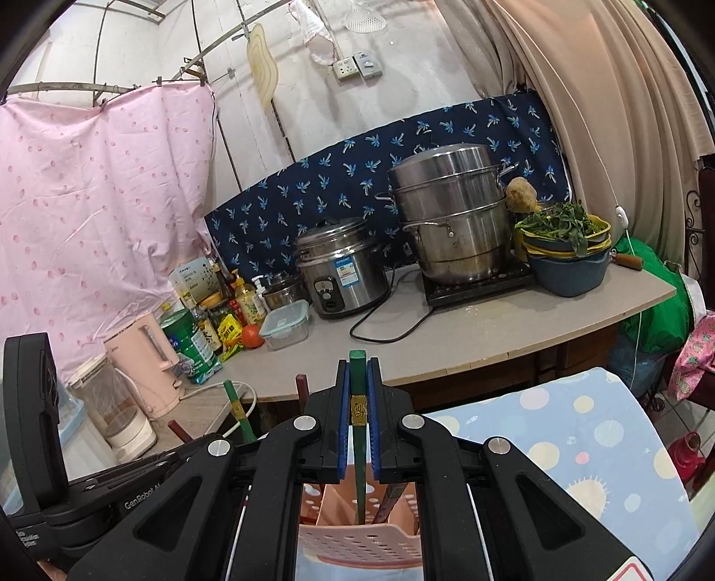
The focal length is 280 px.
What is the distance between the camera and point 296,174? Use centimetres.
Close to 93.0 cm.
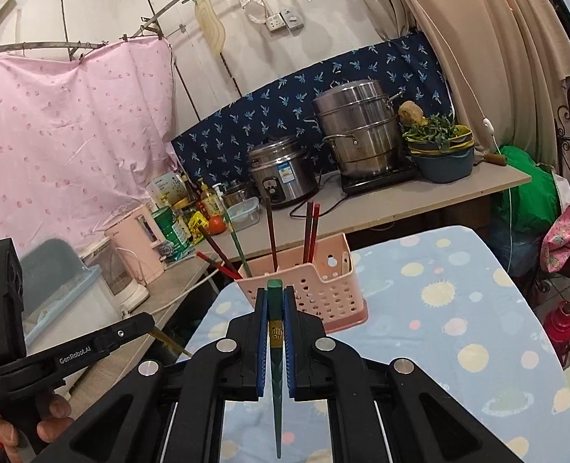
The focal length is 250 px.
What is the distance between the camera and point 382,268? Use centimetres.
Close to 50.1 cm.
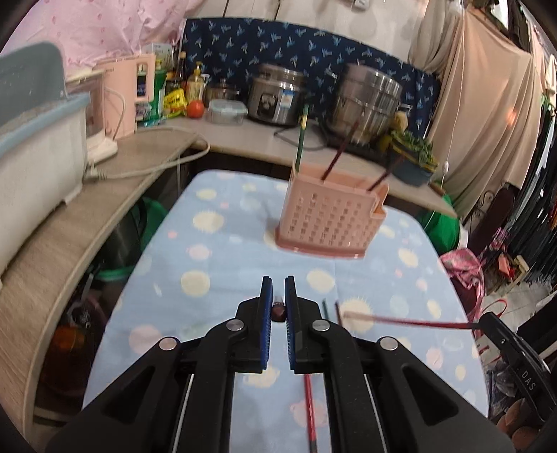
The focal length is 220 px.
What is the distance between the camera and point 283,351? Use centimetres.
Close to 25.6 cm.
